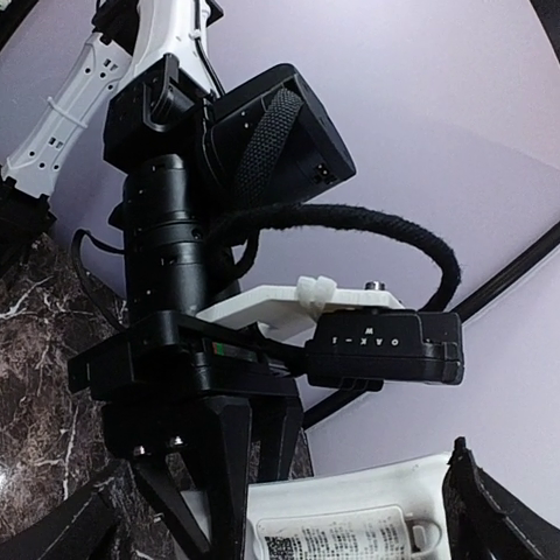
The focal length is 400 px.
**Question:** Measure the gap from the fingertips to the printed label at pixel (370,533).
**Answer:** Close to 0.042 metres.

